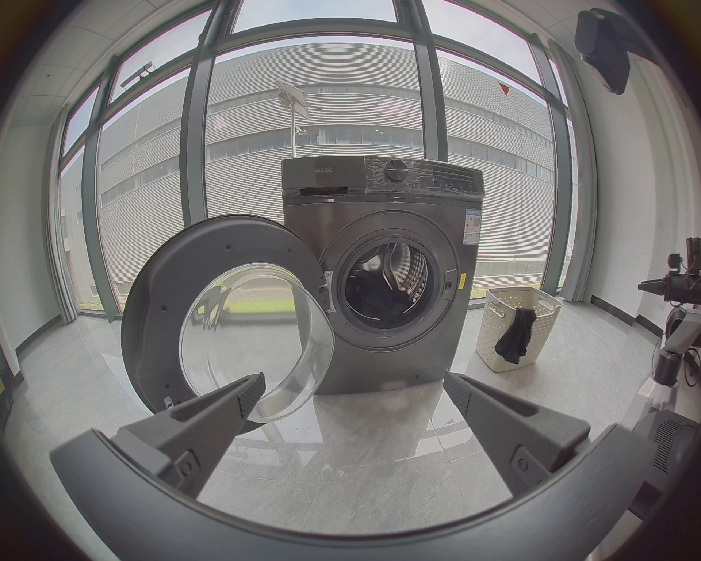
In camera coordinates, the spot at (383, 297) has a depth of 696 mm.
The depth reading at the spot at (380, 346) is 632 mm.
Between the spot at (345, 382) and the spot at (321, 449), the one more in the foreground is the spot at (321, 449).
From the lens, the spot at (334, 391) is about 694 mm away.
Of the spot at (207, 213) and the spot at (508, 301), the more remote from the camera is the spot at (207, 213).
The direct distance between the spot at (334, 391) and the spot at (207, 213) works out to 1278 mm.
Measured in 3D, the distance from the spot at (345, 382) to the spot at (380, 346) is 208 mm.
